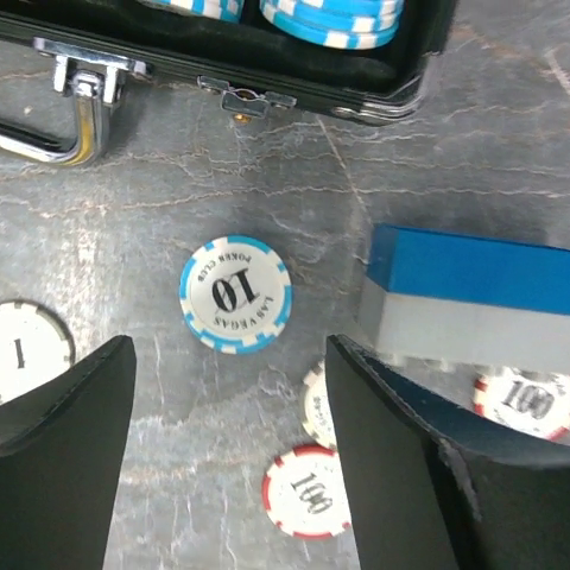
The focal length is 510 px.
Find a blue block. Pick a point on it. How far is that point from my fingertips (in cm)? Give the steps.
Where the fingertips would meet: at (230, 346), depth ≈ 14.9 cm
Blue block: at (428, 264), depth ≈ 15.4 cm
Ahead = object depth − fingertip depth = 15.4 − 14.9 = 0.5 cm
Right of the fingertips ≈ 5.9 cm
Down from the fingertips ≈ -2.4 cm
Distance = √(ahead² + right² + down²) = √(0.5² + 5.9² + (-2.4)²) = 6.4 cm
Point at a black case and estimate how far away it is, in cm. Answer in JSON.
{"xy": [113, 40], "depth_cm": 14.1}
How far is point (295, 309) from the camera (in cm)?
19.0
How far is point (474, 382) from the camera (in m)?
0.194
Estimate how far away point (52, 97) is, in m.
0.179
